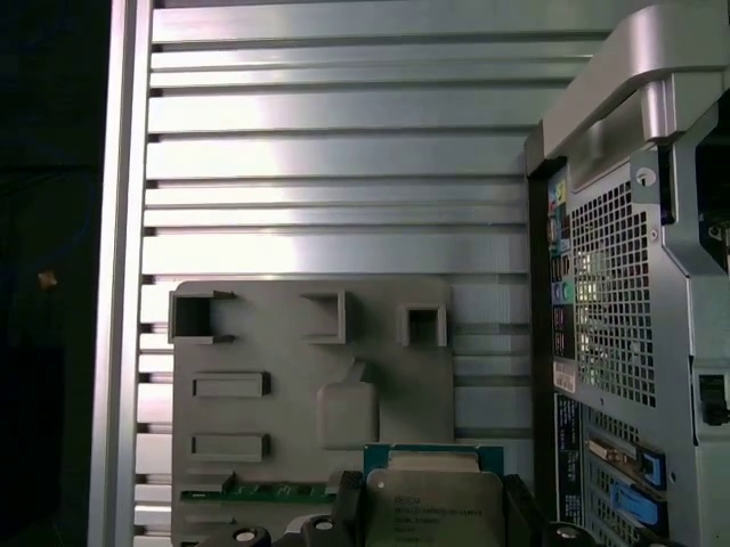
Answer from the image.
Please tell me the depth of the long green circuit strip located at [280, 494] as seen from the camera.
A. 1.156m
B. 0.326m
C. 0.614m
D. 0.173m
B
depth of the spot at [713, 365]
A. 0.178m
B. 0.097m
A
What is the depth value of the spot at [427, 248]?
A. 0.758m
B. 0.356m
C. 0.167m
B
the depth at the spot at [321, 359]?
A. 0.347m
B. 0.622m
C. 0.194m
A
